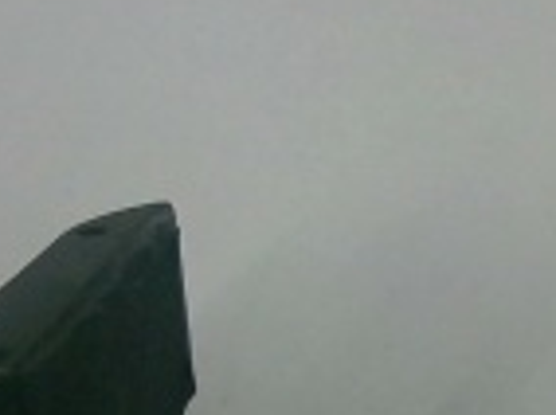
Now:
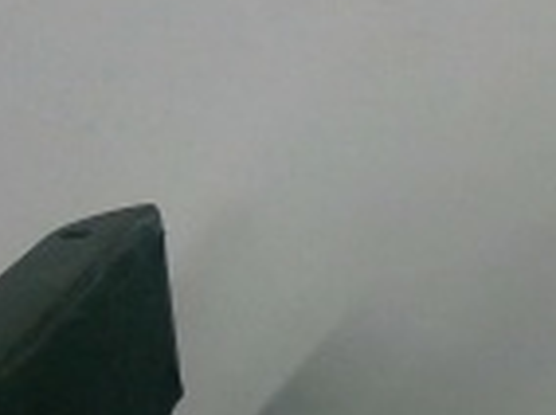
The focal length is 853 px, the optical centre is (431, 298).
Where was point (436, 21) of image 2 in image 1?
[513, 129]
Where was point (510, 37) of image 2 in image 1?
out of view
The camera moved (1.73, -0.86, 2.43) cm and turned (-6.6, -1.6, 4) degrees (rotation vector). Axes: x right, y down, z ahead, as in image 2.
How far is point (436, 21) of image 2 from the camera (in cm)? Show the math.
Match in image 1: (513, 129)
Lens distortion: small
Without the rotation = (513, 129) rotated by (6.6, 1.6, -4) degrees = (524, 17)
Parallax in x = 524 - 436 = 88 px
Pixels from centre = 524 - 431 = 93 px
Depth = (focal length * move right - pixels from centre * move ahead) / parallax = (853 * 1.73 - 93 * 2.43) / 88 = (1475.69 - 225.99) / 88 = 1249.7 / 88 = 14.2 cm
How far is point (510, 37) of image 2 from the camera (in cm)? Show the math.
Match in image 1: out of view, so can't triangulate
Estimated depth ≈ 14.0 cm
